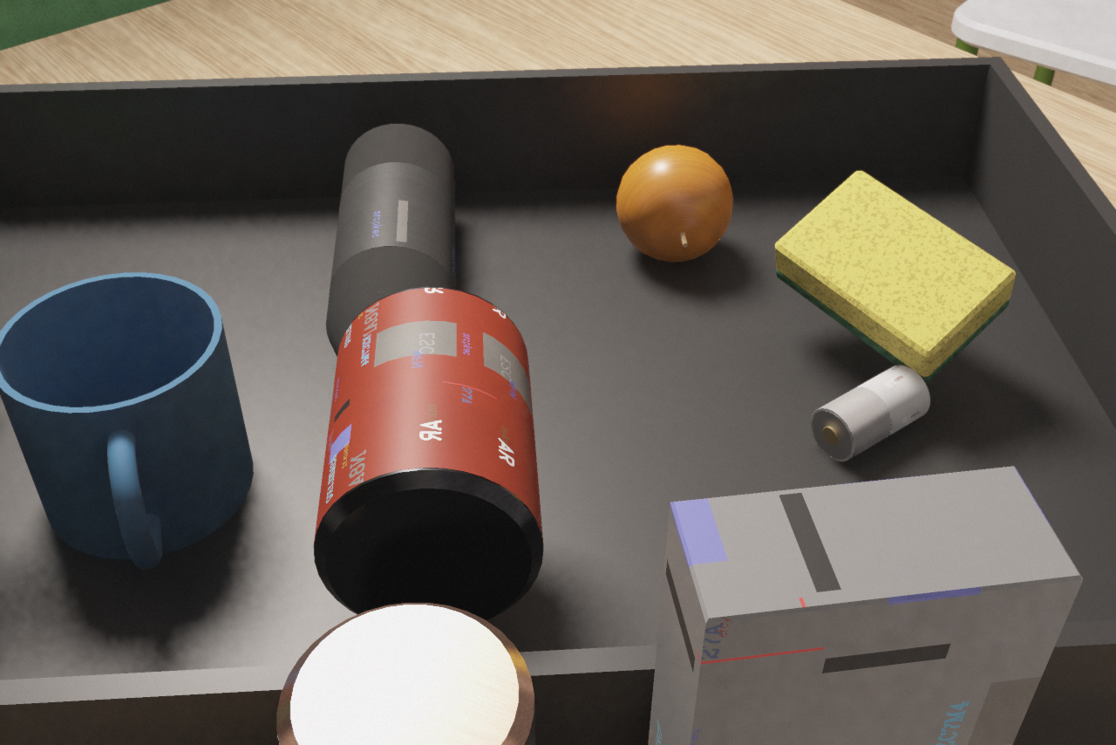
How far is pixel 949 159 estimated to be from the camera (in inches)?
28.60

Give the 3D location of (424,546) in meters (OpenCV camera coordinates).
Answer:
(-0.042, 0.055, 0.391)

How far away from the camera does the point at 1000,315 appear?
63.2 centimetres

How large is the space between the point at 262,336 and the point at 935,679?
40.2 centimetres

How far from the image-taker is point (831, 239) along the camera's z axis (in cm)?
57.8

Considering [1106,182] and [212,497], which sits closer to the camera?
[212,497]

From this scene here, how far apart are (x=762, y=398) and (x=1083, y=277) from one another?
0.544ft

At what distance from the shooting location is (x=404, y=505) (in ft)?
1.246

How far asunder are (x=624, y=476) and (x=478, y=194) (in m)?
0.242

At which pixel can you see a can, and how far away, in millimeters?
[430, 459], 381 millimeters

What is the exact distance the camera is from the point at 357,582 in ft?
1.308

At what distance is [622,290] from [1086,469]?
240 millimetres

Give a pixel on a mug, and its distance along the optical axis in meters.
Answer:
(152, 432), 0.468 meters

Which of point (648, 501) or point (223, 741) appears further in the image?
point (648, 501)

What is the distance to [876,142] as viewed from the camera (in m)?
0.716

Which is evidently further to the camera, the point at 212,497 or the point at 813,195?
the point at 813,195

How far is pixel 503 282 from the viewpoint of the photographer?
0.652 metres

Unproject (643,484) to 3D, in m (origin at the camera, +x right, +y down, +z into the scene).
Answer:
(0.037, 0.049, 0.538)

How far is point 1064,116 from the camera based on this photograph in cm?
79.7
